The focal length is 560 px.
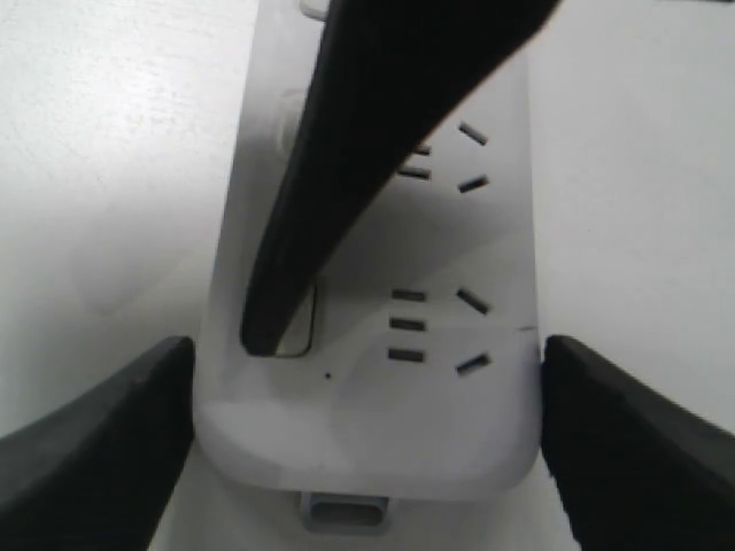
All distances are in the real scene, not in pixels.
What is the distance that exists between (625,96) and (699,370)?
0.09m

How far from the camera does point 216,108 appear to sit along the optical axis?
0.503 ft

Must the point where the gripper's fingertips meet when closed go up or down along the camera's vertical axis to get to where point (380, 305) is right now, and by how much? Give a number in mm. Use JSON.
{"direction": "up", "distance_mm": 21}

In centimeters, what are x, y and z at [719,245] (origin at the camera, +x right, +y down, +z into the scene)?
(10.6, -0.1, 17.1)

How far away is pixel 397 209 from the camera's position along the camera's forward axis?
122 mm

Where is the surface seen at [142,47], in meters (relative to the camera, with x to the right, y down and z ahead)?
(-0.061, -0.055, 0.155)

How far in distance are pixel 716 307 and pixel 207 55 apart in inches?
6.33

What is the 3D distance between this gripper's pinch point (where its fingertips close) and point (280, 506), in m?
0.03

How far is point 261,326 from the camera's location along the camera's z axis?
9.5 cm

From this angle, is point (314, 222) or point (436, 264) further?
point (436, 264)

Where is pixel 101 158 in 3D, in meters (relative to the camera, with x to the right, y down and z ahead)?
(-0.066, -0.023, 0.142)

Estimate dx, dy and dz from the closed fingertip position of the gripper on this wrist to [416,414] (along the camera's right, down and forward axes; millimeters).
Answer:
(8, -1, -14)

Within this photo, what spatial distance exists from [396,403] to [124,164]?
9.1cm

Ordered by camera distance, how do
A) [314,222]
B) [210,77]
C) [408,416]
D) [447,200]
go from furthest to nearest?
[210,77]
[447,200]
[408,416]
[314,222]

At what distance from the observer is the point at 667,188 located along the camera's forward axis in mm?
175

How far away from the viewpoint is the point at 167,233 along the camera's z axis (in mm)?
138

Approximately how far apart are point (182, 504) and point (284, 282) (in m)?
0.07

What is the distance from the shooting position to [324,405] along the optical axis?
4.05 inches

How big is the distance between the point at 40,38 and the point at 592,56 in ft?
0.54

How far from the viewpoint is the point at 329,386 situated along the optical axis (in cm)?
10.4

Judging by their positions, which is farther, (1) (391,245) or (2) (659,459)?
(1) (391,245)

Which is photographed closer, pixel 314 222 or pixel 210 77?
pixel 314 222

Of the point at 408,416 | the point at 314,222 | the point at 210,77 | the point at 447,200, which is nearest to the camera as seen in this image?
the point at 314,222

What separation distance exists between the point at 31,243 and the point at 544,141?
141 mm

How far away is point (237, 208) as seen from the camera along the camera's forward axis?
0.12 metres

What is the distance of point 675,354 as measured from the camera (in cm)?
15.5

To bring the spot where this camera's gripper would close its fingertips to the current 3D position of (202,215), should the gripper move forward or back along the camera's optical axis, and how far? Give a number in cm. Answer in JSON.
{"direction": "forward", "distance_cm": 2.2}
